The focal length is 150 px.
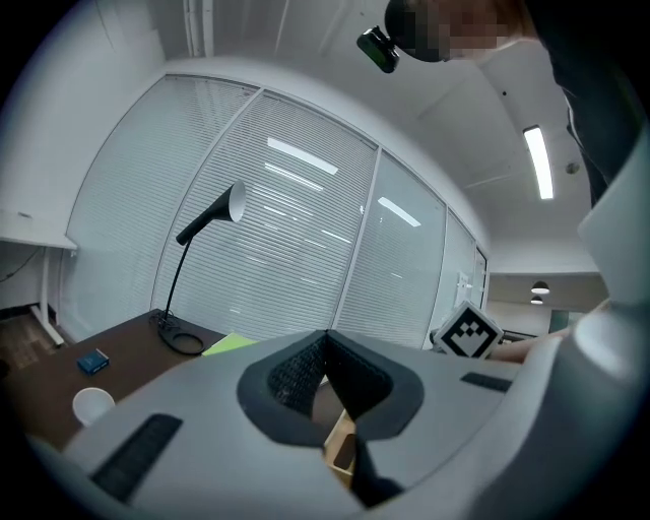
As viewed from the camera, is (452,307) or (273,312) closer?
(273,312)

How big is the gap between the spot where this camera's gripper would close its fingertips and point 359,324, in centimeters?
95.8

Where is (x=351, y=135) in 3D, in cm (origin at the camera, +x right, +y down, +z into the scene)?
(21.5, -97.4, 100.8)

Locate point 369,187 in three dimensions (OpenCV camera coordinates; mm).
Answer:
(322, -519, 1027)

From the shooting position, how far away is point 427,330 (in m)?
1.25

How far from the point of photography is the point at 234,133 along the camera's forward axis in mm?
692

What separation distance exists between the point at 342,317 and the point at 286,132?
4.089ft

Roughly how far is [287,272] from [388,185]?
1012 millimetres

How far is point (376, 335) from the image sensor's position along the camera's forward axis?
101.2cm

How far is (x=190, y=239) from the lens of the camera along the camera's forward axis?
44.1 cm

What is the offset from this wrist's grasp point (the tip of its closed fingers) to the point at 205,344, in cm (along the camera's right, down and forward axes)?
(-46.3, 27.7, 34.5)

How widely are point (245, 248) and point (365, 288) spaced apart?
29.93 inches

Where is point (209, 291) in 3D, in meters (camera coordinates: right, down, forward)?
(-0.572, 0.165, 0.652)

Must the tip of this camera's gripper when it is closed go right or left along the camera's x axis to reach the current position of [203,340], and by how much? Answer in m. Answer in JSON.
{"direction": "left", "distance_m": 0.491}

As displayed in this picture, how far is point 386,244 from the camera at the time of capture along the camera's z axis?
106.5 centimetres

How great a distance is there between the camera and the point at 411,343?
1.17 meters

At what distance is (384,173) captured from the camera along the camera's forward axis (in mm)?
1097

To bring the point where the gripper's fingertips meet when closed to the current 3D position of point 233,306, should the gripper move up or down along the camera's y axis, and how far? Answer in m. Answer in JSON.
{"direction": "down", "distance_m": 0.187}

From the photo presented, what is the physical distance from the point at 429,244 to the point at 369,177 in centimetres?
83.2

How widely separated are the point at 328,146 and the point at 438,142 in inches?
73.54

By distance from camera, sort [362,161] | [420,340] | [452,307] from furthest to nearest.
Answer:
1. [452,307]
2. [420,340]
3. [362,161]

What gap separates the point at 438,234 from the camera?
134.5 centimetres

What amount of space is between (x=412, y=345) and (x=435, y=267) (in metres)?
0.77

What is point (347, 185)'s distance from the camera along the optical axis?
0.97 m

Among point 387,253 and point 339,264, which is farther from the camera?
point 387,253

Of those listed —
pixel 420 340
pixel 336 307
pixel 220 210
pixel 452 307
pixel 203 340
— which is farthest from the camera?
pixel 452 307

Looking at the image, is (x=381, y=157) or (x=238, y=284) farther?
(x=381, y=157)
